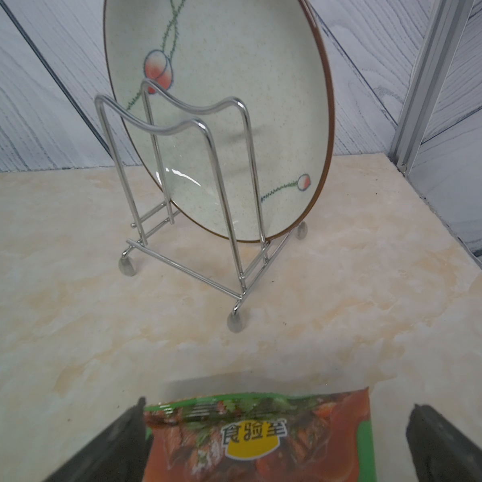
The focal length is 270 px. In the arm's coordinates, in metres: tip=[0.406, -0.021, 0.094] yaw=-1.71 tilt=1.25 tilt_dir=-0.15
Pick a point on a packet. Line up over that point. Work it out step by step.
Packet: at (259, 442)
Where the gripper would land: (280, 442)
Offset right in the image ~ -0.010 m
Offset up in the image ~ 0.001 m
Image right, in the arm's axes = (cos(yaw), sin(yaw)) = (cos(-1.71), sin(-1.71)) = (-0.139, -0.990)
Image up, in the arm's axes = (-sin(yaw), cos(yaw)) = (0.990, -0.139)
Move = offset right * image right + offset up * image up = -0.010 * (-0.139, -0.990) + 0.001 * (0.990, -0.139) = (0.002, 0.010) m
Goal = tip + move = (0.406, -0.021) + (0.002, 0.010) = (0.408, -0.011) m
Length of the move = sqrt(0.002**2 + 0.010**2) = 0.010 m
Lined up before moving (within 0.02 m)? 0.010 < 0.02, so yes
